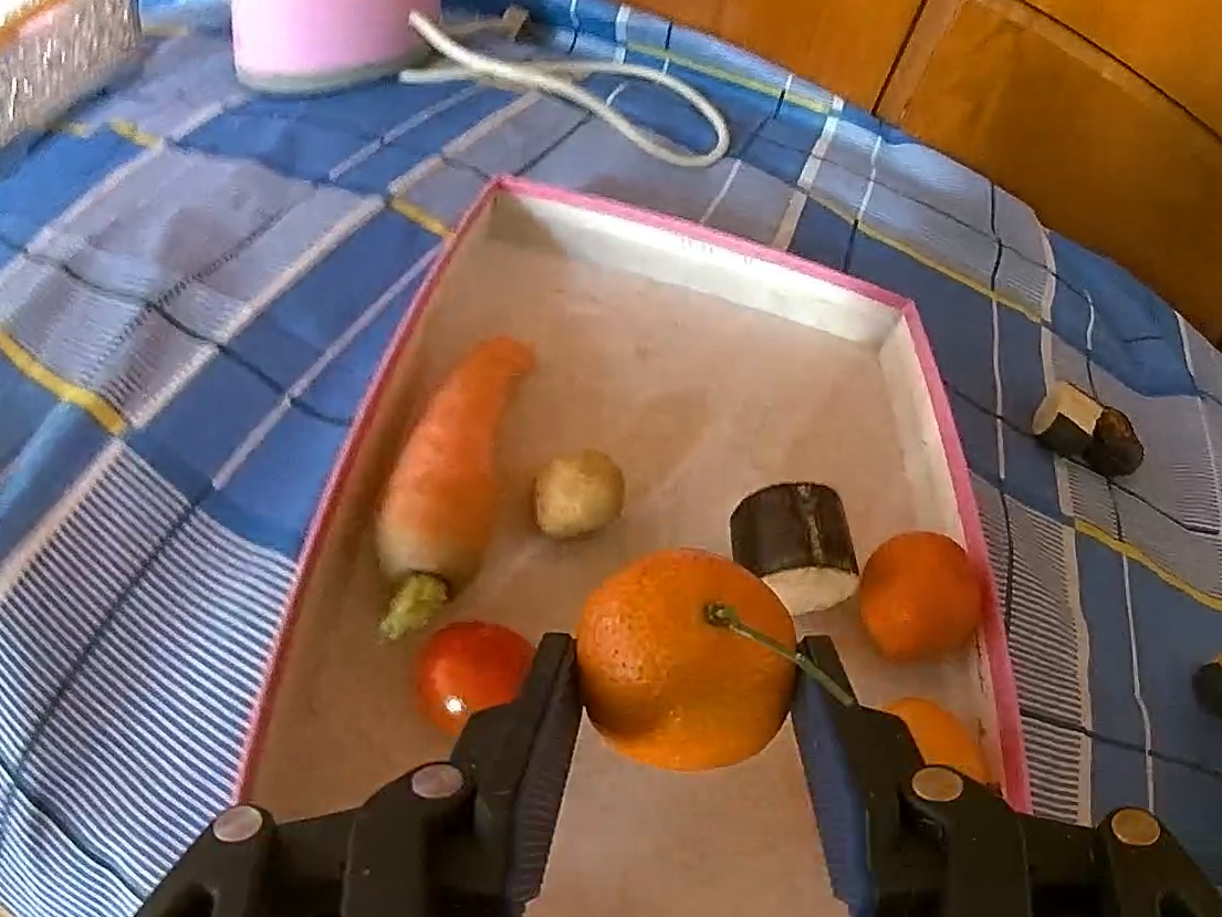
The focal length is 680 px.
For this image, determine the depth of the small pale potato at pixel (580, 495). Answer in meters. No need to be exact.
0.18 m.
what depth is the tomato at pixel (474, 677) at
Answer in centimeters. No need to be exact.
14 cm.
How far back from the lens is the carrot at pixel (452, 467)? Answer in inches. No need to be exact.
6 in.
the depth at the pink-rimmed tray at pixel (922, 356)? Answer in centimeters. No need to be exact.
26 cm.
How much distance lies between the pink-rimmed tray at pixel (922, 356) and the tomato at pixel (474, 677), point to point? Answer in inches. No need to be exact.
8 in.
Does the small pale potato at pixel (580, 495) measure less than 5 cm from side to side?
Yep.
